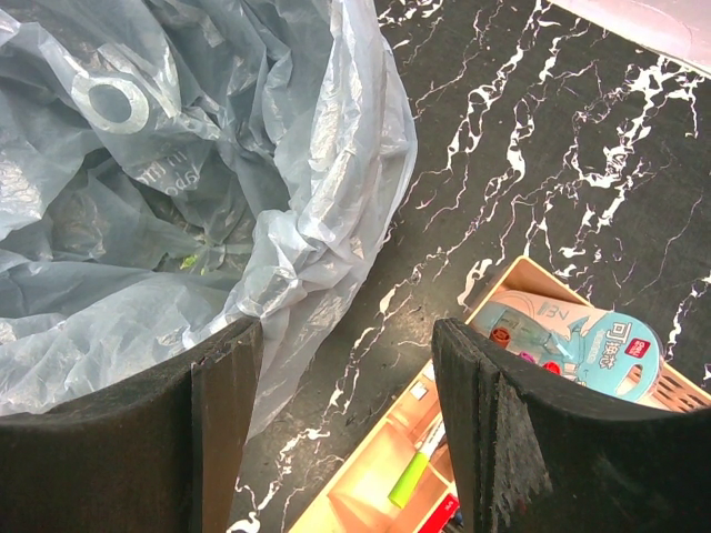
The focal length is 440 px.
The bag near (168, 168) is at a depth of 31.0 cm.
The range from the camera to point (242, 205) is 39.2 cm.
Between point (117, 144) and point (431, 164), the more distant from the lens is point (431, 164).
